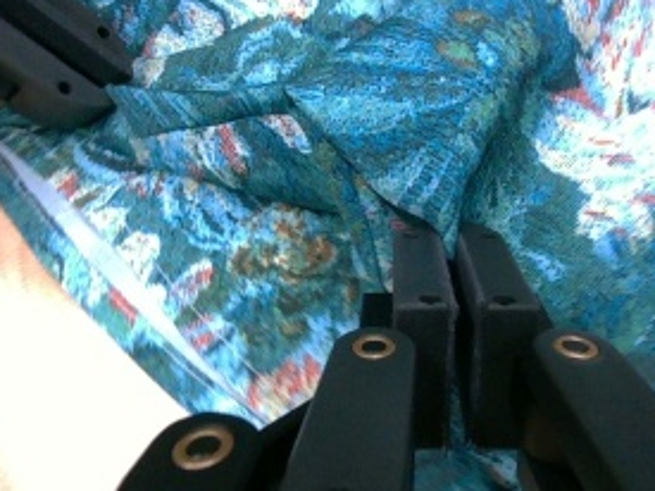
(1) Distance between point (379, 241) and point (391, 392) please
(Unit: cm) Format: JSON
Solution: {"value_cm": 4.6}
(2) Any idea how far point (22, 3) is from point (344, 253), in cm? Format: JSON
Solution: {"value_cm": 10.0}
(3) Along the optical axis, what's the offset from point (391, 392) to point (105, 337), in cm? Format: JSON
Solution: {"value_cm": 6.5}
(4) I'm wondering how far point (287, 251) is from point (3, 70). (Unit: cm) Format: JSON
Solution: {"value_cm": 7.7}
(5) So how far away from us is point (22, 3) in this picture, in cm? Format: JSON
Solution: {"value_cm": 13.6}
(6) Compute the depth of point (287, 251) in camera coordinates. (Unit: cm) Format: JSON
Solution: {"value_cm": 13.2}
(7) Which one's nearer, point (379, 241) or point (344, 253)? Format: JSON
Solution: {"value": "point (379, 241)"}
